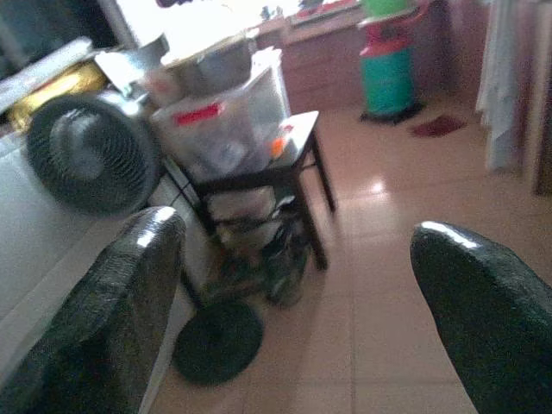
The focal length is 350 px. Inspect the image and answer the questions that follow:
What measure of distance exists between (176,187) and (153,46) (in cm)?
49.3

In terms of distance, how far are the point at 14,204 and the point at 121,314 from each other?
84.6cm

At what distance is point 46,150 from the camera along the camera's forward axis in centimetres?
69.2

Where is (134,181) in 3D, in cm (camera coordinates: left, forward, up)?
(28.2, 69.4, 5.1)

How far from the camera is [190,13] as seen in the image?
1.016 metres

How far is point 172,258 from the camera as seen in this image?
90 millimetres

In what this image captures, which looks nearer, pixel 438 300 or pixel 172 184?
pixel 438 300

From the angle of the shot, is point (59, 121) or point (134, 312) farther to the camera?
point (59, 121)

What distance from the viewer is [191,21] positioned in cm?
97.4

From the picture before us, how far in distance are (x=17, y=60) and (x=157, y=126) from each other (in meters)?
0.342

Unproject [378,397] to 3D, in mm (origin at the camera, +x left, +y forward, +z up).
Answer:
(-244, 855, -462)

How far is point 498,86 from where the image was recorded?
4.042 feet

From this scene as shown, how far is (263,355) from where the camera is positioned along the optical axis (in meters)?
1.021

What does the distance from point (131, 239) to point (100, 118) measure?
0.677m

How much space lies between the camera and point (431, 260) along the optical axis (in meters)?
0.091

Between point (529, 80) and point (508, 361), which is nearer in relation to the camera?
point (508, 361)

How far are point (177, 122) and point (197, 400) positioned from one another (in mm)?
759

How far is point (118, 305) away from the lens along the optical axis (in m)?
0.062

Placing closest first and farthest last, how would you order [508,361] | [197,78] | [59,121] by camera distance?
[508,361], [59,121], [197,78]

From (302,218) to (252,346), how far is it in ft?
1.342

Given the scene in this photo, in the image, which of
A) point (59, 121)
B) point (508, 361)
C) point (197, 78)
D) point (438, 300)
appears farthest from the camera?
point (197, 78)

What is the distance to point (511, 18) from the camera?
1104 millimetres

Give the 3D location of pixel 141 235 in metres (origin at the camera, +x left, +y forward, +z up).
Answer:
(0.031, 0.079, -0.006)
